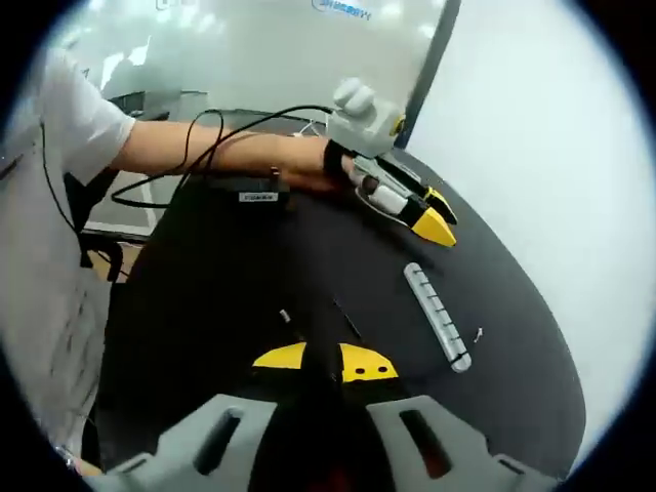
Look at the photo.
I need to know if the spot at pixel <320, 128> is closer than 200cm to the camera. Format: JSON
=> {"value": true}
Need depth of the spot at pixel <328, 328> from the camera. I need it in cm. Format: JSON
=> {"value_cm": 15}
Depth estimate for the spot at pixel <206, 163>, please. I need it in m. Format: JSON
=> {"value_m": 0.23}
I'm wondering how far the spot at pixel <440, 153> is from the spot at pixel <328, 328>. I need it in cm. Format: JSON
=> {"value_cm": 79}
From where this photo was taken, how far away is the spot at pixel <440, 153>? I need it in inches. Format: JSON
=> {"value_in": 27}
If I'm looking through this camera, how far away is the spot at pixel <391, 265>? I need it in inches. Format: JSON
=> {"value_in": 9}
